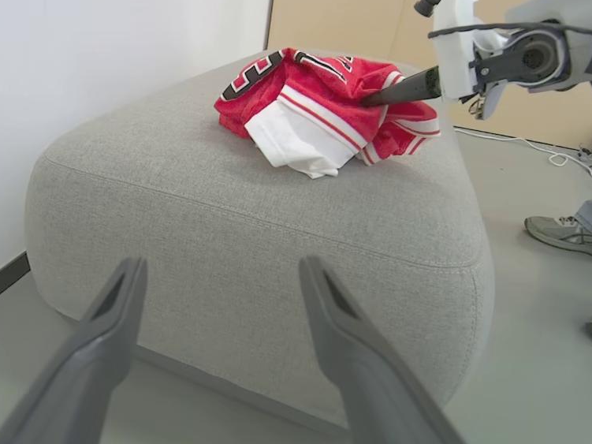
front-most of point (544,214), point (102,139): Point (102,139).
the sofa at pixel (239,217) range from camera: 36.3 centimeters.
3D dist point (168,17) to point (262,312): 81.8 centimeters.
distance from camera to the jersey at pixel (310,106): 37.6 centimeters.
